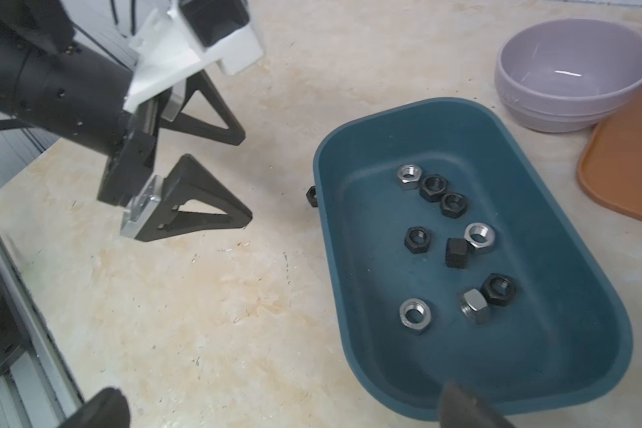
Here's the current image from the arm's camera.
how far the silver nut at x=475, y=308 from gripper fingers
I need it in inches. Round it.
8 in
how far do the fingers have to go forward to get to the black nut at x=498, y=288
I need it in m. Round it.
0.15 m
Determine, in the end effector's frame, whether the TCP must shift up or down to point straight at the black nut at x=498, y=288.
down
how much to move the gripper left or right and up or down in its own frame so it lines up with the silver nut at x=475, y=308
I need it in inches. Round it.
6 in to the right, 3 in down
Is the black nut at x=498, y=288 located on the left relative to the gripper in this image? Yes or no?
no
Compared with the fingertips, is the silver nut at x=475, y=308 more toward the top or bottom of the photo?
top
